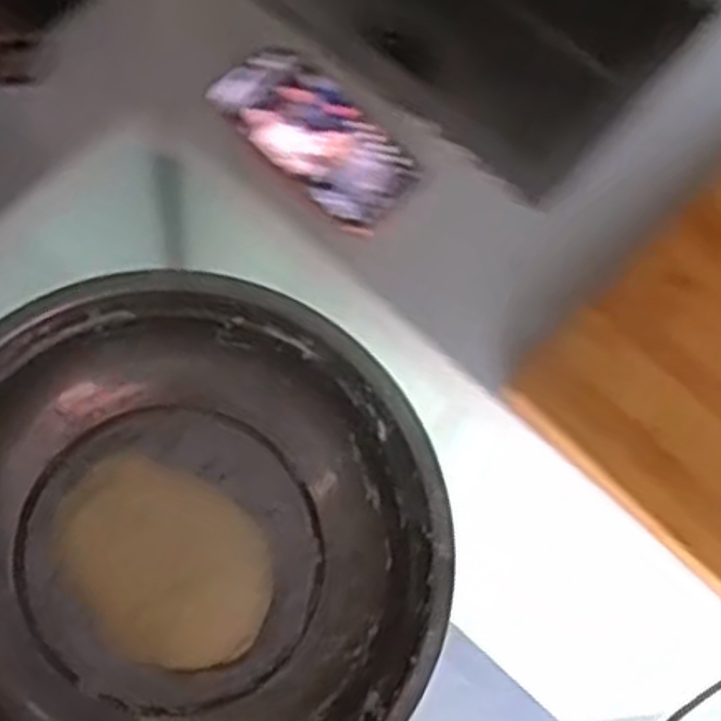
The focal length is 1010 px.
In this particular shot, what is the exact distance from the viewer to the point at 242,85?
2.487ft

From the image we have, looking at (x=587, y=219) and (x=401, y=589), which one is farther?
(x=587, y=219)

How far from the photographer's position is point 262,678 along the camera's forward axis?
0.465 m

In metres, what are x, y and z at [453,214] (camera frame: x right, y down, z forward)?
(0.067, -0.106, 0.756)

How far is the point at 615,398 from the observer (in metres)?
0.696

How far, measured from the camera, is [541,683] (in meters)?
1.328

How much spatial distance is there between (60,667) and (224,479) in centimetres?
11.7

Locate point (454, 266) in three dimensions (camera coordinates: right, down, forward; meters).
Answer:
(0.068, -0.068, 0.755)

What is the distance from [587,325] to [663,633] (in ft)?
2.278

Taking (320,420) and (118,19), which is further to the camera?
(118,19)

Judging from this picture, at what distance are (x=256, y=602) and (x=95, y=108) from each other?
50.5 centimetres

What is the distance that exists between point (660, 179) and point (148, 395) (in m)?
0.472

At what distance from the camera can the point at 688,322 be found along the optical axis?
0.721 m

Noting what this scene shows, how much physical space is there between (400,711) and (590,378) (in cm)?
34.3

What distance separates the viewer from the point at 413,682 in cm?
42.0

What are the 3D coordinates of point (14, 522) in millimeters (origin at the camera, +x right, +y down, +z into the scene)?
(-162, 76, 458)

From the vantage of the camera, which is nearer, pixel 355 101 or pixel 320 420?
pixel 320 420

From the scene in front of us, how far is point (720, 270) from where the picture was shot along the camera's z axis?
2.408 ft

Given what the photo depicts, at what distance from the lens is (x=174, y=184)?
965mm

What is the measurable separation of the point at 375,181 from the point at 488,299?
118 millimetres

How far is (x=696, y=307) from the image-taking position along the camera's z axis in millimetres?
724
